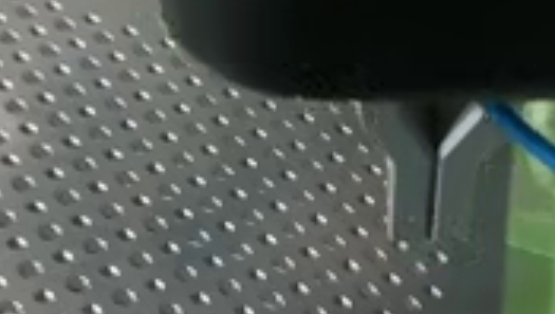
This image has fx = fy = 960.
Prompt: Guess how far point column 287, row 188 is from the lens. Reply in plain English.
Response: Point column 287, row 188 is at a depth of 18.2 inches.

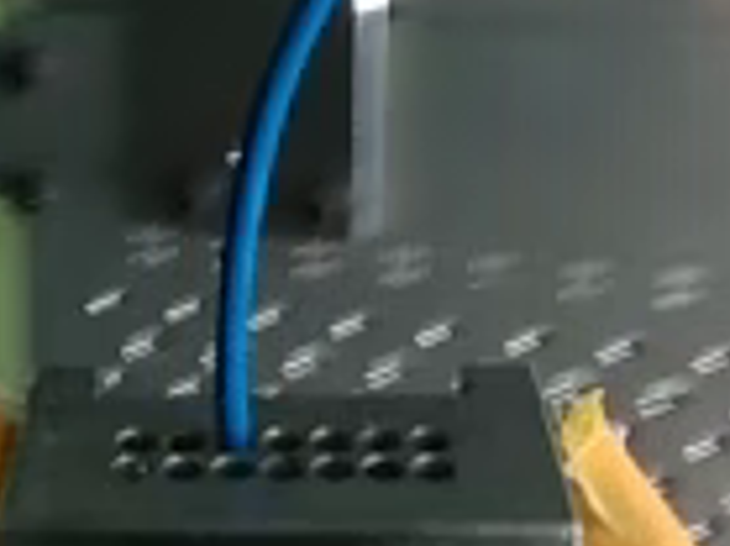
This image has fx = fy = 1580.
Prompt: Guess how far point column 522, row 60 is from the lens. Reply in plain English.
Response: Point column 522, row 60 is at a depth of 13.2 inches.

